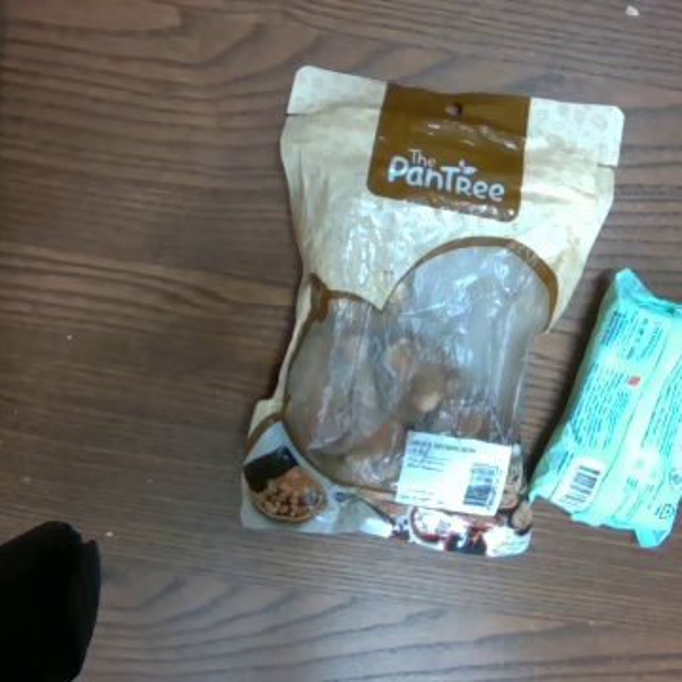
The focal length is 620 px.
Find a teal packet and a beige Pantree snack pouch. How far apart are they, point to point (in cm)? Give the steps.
Teal packet: pixel (667, 351), depth: about 29.2 cm
Beige Pantree snack pouch: pixel (451, 186), depth: about 28.0 cm
Difference across the image: about 12.9 cm
Depth difference = 29.2 - 28.0 = 1.2 cm
Distance = sqrt(difference across the image^2 + depth difference^2) = sqrt(12.9^2 + 1.2^2) = 13.0 cm
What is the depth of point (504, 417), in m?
0.290
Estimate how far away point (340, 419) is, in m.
0.289
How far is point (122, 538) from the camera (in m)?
0.326
